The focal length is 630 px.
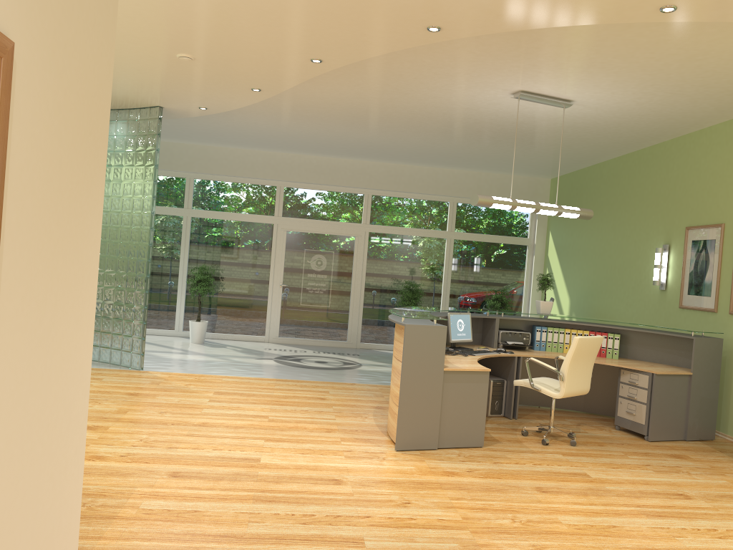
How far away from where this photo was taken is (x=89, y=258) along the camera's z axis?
281 centimetres

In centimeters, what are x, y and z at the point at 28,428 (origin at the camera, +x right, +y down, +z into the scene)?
(-122, 56, 230)

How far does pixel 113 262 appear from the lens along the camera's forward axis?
27.4ft

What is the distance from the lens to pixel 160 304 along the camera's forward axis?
456 inches

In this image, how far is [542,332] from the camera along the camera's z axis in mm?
7463

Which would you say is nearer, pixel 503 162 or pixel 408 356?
pixel 408 356

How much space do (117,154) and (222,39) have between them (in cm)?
367

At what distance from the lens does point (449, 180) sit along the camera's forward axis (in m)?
12.0

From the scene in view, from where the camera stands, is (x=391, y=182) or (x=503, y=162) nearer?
(x=503, y=162)

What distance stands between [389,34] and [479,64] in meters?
1.32

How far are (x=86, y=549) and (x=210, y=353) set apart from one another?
6808 millimetres

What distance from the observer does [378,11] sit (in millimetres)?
4516

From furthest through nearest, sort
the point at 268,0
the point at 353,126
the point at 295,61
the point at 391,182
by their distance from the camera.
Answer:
the point at 391,182 → the point at 353,126 → the point at 295,61 → the point at 268,0

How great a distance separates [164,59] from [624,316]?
6.91 metres

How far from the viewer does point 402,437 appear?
5.36 m

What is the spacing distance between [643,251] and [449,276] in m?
4.08

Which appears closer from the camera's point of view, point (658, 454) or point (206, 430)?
point (206, 430)

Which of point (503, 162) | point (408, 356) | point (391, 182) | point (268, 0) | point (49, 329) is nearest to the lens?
point (49, 329)

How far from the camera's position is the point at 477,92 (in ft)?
22.4

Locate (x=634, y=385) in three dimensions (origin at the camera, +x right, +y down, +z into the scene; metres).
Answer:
(2.79, 1.15, 6.61)

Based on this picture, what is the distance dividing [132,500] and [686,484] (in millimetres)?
4167

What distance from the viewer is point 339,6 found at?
14.7 feet

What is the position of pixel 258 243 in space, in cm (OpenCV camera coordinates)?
(-201, -59, 1175)
